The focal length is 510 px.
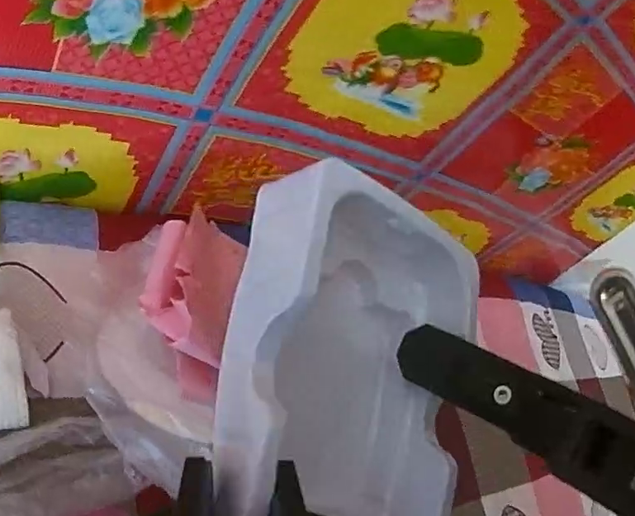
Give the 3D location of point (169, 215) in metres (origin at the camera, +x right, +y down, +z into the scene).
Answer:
(-0.085, -0.026, 0.286)

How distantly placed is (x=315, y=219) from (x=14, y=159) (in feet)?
0.57

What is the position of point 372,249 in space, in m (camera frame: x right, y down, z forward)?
(0.017, -0.003, 0.158)

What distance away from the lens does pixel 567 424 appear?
0.10 metres

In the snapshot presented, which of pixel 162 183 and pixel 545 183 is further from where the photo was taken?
pixel 545 183

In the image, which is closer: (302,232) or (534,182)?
(302,232)

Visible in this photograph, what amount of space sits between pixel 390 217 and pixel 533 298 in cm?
39.6

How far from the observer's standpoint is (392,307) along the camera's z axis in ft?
0.54

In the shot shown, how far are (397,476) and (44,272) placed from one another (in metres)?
0.18

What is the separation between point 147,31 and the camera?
184mm

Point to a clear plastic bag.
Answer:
(130, 375)

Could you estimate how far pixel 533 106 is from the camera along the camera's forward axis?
28.4 cm

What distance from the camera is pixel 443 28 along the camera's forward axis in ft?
0.73

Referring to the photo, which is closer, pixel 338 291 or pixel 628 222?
pixel 338 291

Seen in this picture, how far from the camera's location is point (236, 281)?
224mm

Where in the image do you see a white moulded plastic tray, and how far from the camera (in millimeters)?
[353,358], 152 millimeters

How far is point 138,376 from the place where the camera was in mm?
197

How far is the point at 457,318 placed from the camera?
16.4 centimetres

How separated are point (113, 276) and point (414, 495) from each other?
0.18 m
